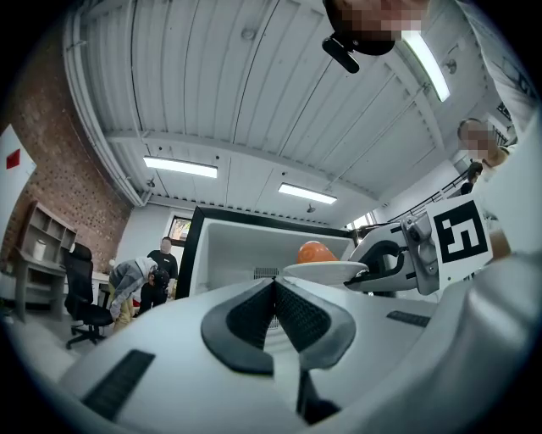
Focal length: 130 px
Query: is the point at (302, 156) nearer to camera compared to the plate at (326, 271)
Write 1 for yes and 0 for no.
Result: 0
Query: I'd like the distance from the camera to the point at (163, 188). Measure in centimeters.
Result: About 241.4 cm from the camera.
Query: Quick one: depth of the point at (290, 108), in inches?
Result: Roughly 50.1 in.
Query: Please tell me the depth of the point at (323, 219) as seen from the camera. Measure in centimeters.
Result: That's 393.1 cm.
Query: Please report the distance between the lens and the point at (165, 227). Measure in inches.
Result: Maybe 102.6 in.
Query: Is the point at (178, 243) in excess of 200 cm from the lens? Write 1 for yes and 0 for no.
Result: 1
